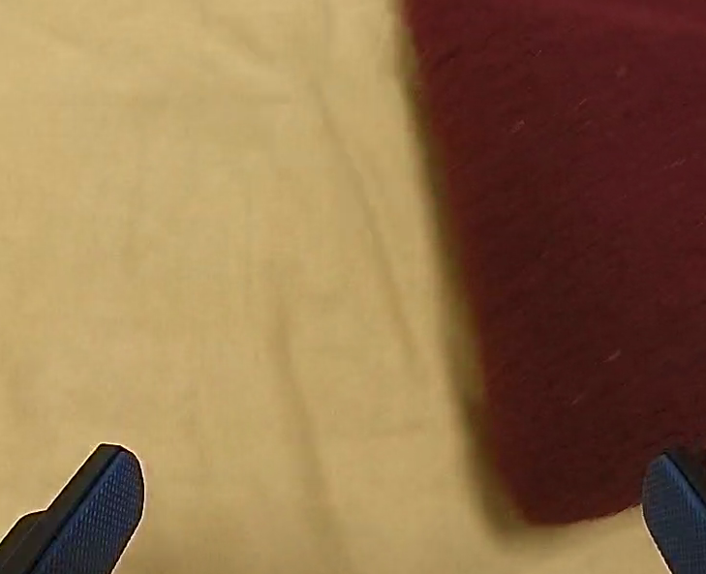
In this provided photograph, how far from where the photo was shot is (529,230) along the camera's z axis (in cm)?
19.1

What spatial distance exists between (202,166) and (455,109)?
97 mm

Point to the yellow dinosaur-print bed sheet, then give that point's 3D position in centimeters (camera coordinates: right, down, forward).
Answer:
(93, 204), at (-9.6, -3.0, 20.4)

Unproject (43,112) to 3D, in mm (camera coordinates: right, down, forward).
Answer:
(-125, -69, 209)

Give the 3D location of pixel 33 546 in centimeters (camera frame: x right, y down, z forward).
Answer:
(-4.8, 3.9, 7.4)

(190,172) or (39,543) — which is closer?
(39,543)

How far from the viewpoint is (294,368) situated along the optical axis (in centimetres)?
20.1

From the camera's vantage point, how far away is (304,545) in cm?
18.4

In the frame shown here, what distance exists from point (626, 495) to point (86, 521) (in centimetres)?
16.3

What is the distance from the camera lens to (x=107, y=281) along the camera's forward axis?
0.648ft

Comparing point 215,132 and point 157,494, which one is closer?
point 157,494

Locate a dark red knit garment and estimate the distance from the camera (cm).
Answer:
(657, 226), 18.2 cm

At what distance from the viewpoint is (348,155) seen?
8.99 inches

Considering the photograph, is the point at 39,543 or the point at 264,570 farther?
the point at 264,570

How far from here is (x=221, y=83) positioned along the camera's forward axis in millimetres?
228

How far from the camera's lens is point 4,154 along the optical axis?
0.660 feet

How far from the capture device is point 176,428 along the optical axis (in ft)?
0.616

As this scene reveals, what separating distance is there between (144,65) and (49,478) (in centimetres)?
16.3

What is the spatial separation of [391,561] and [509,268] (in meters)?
0.107
